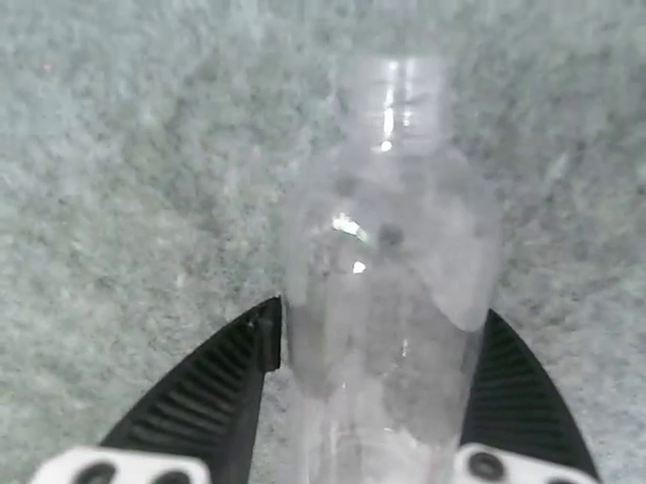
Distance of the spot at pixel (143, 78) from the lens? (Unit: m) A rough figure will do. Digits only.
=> 0.10
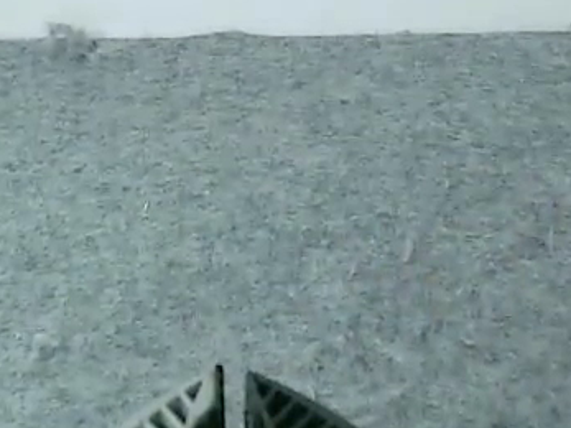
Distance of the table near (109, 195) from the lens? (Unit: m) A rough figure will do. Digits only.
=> 0.40
